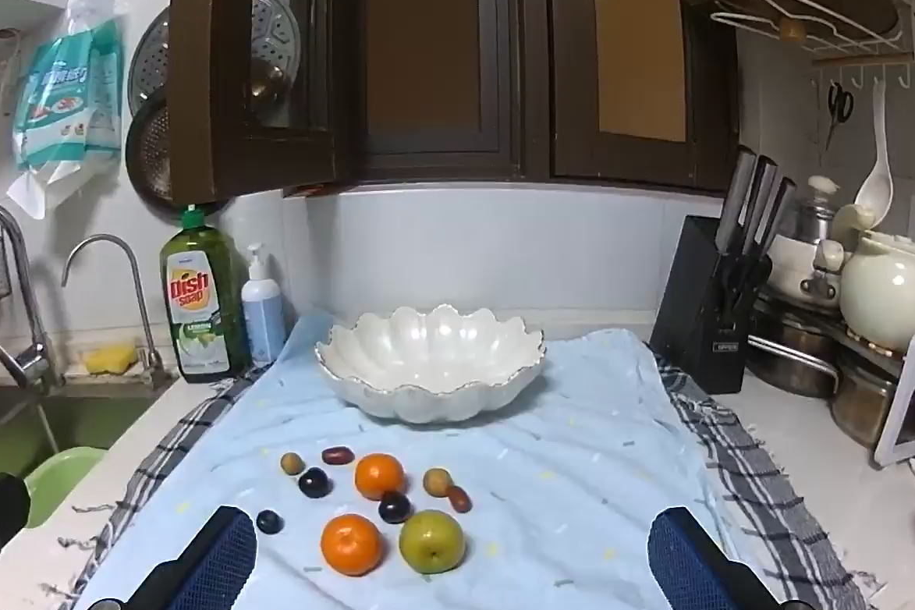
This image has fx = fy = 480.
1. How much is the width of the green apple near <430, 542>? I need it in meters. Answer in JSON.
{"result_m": 0.048}
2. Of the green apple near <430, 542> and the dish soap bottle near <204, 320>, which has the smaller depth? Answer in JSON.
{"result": "green apple"}
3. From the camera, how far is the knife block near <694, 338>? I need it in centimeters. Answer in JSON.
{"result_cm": 58.8}
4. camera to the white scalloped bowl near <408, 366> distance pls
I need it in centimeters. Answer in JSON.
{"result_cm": 67.1}
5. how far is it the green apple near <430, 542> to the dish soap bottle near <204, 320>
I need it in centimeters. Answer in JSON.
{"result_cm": 47.8}
